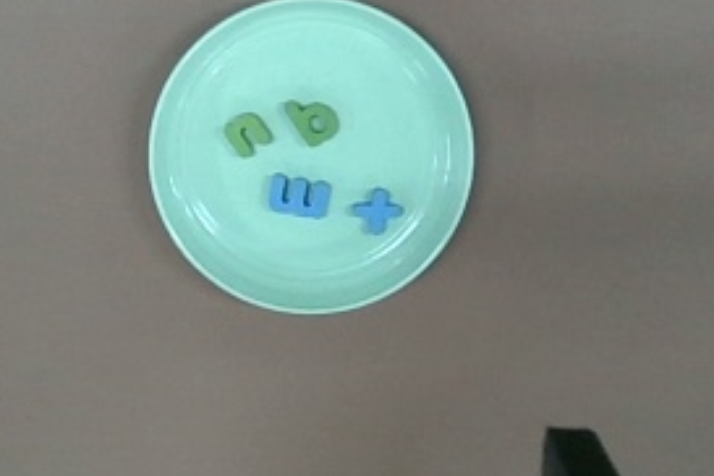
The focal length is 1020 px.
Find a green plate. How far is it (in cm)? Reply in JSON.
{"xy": [312, 129], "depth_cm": 64.1}
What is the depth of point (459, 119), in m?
0.62
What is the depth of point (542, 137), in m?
0.65
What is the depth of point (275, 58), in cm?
63.5
